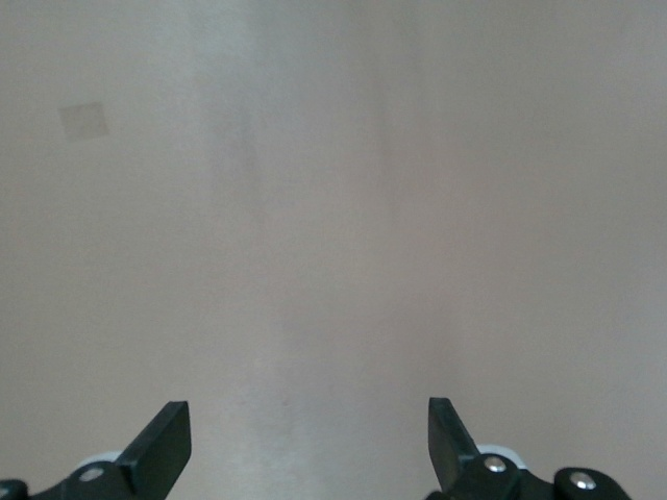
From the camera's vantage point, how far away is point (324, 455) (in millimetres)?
322

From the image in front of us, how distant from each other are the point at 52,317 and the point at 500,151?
1.179 ft

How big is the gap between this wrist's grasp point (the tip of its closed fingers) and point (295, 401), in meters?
0.16

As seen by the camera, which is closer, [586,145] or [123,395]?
[123,395]

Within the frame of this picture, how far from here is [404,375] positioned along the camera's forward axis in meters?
0.32

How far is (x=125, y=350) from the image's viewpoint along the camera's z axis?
0.30m

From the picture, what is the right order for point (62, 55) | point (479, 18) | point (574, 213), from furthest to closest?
1. point (574, 213)
2. point (479, 18)
3. point (62, 55)

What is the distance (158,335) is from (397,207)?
0.20 metres

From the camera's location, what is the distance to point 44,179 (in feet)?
0.93

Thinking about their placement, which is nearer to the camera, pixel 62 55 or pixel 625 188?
pixel 62 55

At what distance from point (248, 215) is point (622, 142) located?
0.31 metres

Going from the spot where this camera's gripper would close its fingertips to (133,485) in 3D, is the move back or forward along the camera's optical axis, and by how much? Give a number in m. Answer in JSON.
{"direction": "back", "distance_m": 0.055}

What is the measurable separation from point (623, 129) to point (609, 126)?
13 mm

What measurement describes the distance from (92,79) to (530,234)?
348mm

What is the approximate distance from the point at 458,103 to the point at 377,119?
64mm

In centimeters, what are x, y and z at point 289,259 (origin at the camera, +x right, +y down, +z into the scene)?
(-3.6, 0.4, 30.6)

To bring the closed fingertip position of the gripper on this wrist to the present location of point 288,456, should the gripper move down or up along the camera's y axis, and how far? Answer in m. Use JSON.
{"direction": "down", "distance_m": 0.098}

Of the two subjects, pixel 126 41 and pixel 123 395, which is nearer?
pixel 126 41

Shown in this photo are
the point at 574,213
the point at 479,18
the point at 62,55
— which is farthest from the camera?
the point at 574,213

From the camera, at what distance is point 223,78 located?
289 millimetres

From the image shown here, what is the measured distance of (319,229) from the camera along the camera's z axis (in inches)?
12.05

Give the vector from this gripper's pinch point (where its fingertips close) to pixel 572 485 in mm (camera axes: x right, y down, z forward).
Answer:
(65, -8, -71)

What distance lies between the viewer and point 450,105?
309 millimetres

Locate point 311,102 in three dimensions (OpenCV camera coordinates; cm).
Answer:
(-1.9, -11.2, 29.8)

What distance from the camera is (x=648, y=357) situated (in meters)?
0.35

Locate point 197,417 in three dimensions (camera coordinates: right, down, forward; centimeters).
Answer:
(-10.7, 12.5, 30.8)

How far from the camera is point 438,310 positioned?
32.2cm
